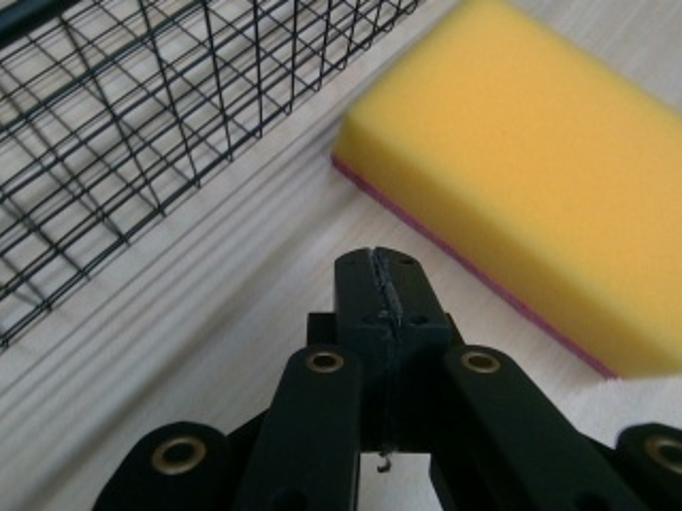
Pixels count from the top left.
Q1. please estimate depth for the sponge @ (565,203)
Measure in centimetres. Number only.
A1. 12

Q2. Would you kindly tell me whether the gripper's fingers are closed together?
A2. Yes, the gripper's fingers are closed together.

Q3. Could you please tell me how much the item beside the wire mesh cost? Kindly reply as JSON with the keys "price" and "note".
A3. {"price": null, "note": "I'm sorry, but the price can't be told from the photo."}

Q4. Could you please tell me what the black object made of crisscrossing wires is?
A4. A wire mesh basket

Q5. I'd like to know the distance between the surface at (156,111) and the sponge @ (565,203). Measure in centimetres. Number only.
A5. 13

